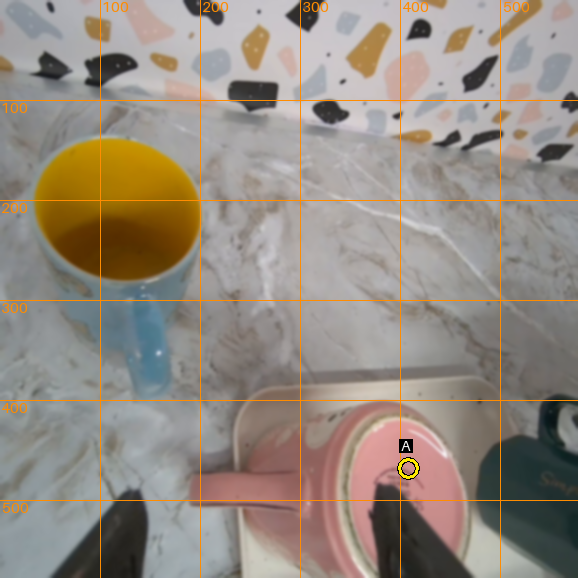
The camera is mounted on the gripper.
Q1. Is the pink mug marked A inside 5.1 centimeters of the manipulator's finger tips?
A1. No

